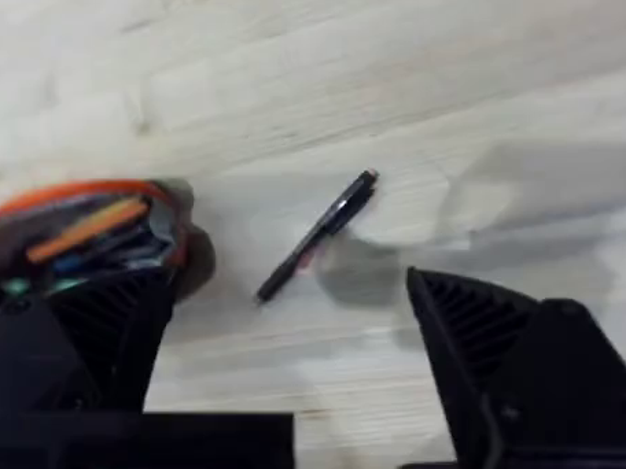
What distance separates the spot at pixel x=258, y=287 from the camera? [cm] Roughly is fine.
The camera is 40 cm from the spot at pixel x=258, y=287.
What's the camera's distance to the spot at pixel x=441, y=446? [cm] Roughly is fine.
Roughly 37 cm from the viewpoint.
what depth is the spot at pixel x=364, y=109 at
[cm] Roughly is fine.
It's 37 cm away.
